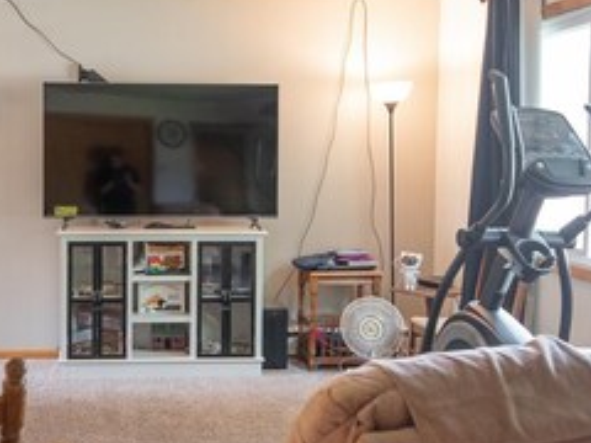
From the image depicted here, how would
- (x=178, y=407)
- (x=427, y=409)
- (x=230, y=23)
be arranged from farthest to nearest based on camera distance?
(x=230, y=23)
(x=178, y=407)
(x=427, y=409)

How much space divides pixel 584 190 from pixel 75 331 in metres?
2.82

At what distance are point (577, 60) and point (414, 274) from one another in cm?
151

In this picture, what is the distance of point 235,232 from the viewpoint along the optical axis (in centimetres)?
414

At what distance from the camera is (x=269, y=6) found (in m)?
4.45

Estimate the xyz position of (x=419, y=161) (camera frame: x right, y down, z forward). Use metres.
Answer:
(0.78, -0.43, 4.81)

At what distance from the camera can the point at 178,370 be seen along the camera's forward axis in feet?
13.4

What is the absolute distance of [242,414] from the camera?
11.5ft

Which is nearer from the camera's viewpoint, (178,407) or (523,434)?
(523,434)

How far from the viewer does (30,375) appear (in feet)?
12.3

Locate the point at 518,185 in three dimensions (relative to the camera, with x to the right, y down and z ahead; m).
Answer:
(0.77, -0.14, 2.69)

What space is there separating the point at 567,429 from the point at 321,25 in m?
3.78

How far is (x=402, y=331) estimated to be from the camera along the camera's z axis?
13.7 feet

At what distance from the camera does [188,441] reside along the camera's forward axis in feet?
10.2

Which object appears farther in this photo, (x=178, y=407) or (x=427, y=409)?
(x=178, y=407)

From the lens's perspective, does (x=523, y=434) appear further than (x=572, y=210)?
No

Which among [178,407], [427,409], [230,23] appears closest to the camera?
[427,409]

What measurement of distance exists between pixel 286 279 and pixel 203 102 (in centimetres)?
135

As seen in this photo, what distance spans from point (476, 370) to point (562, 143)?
6.19 ft

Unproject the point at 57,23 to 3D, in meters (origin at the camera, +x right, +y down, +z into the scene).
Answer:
(-1.57, -1.31, 4.02)

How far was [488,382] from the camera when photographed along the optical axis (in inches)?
44.8

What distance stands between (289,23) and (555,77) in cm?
163

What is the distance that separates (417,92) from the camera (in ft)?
15.6
